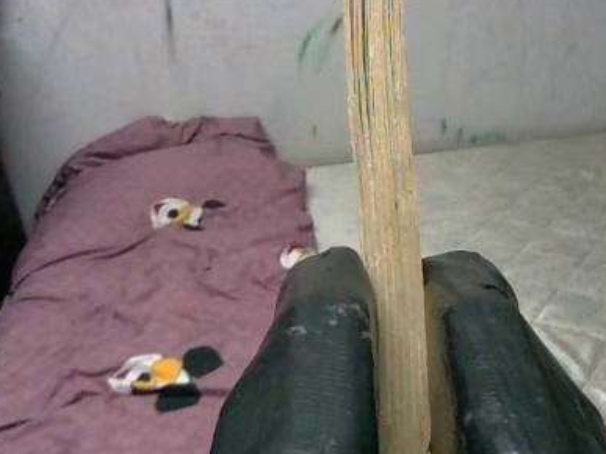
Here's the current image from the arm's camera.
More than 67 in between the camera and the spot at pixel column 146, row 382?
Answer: no
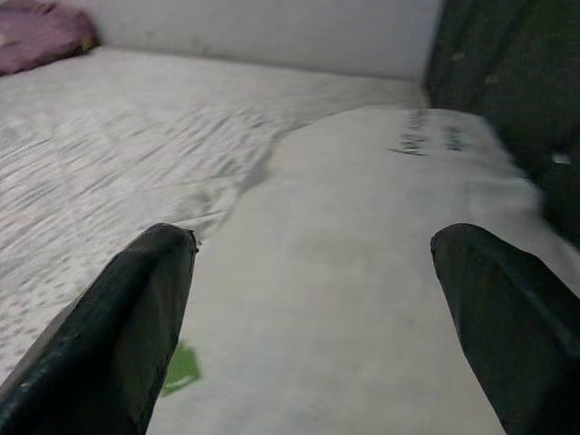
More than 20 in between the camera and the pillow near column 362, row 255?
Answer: no
